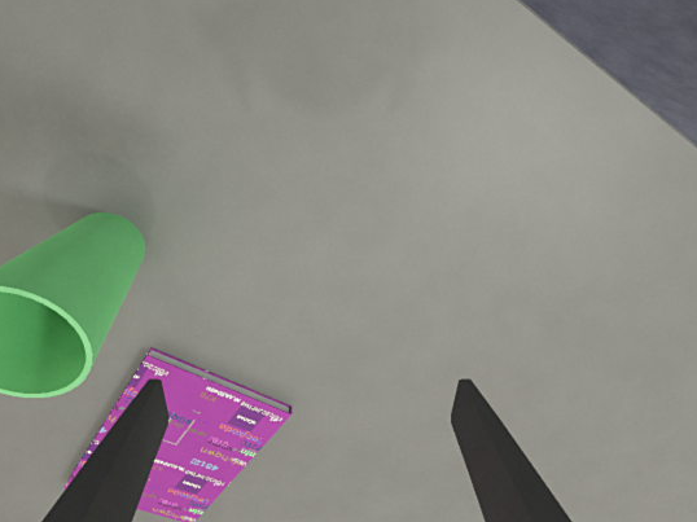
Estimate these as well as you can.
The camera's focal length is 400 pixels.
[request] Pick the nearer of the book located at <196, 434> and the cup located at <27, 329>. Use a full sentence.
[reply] For the book located at <196, 434> versus the cup located at <27, 329>, closer to the camera is the cup.
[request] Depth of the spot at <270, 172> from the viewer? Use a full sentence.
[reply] The spot at <270, 172> is at a depth of 27.3 centimeters.
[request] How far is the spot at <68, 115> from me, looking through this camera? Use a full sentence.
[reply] The spot at <68, 115> lies at roughly 23.9 centimeters from the camera.
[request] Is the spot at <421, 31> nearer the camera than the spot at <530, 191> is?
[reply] Yes.
